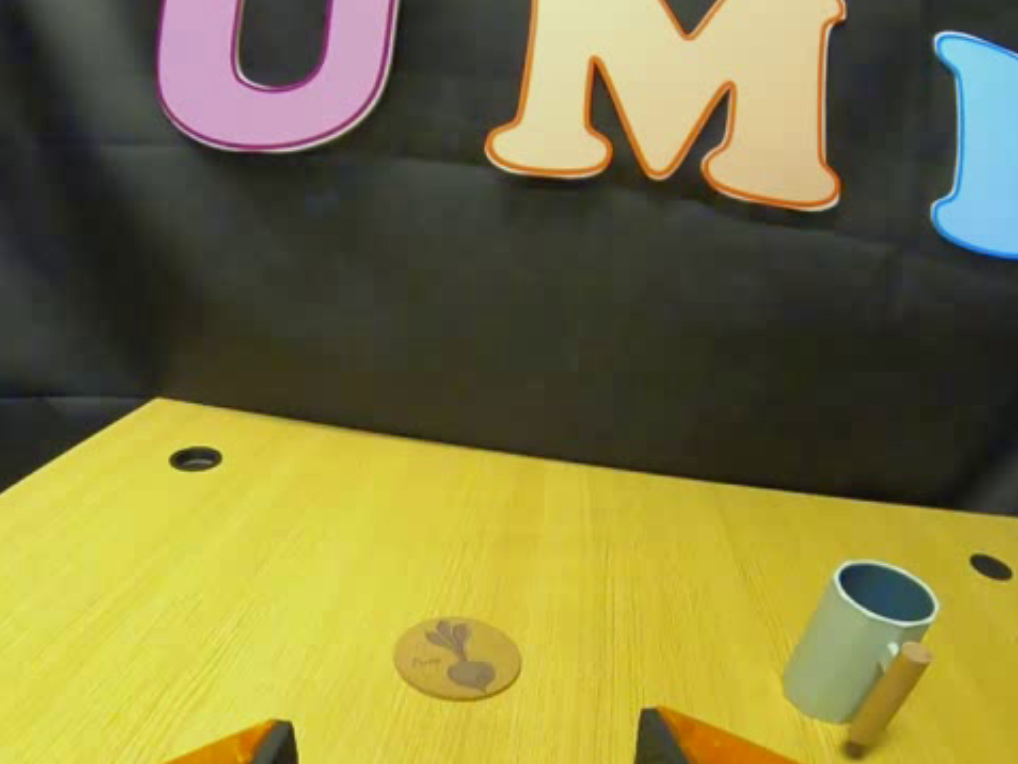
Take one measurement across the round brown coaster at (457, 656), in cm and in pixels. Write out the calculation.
True size ≈ 8.1 cm
Edge pixels: (393, 659), (521, 659)
Size in the image = 521 − 393 = 128 px
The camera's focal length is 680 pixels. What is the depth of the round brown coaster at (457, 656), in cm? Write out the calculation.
Distance from the camera = focal length × true size / size in the image = 680 × 8.1 / 128 = 43.0 cm
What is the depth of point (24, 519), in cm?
48.8
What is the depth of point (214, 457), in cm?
64.3
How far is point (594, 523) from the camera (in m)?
0.595
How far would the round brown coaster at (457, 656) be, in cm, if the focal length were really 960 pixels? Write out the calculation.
Distance from the camera = focal length × true size / size in the image = 960 × 8.1 / 128 = 60.8 cm
